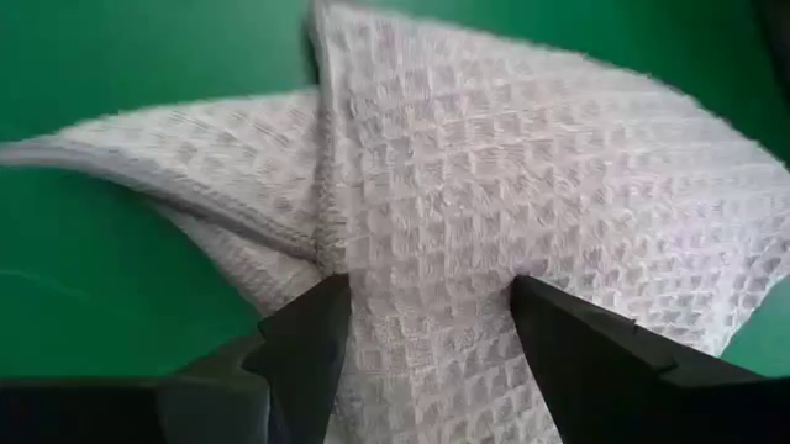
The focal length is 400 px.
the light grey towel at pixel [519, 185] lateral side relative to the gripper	right
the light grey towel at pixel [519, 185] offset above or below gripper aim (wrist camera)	up 2.9 cm
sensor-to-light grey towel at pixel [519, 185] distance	10.2 cm
